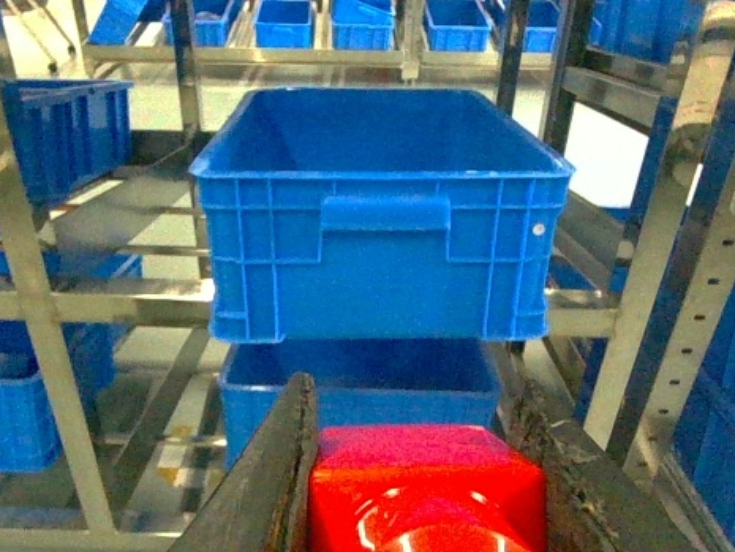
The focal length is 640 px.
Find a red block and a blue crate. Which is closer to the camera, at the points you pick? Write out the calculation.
Red block: at (429, 519), depth ≈ 7.3 cm
Blue crate: at (419, 234), depth ≈ 53.6 cm
Compare the depths: 7.3 < 53.6
Closer to the camera: red block
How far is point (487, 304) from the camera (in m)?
0.570
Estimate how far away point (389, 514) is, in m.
0.075
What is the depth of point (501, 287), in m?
0.565
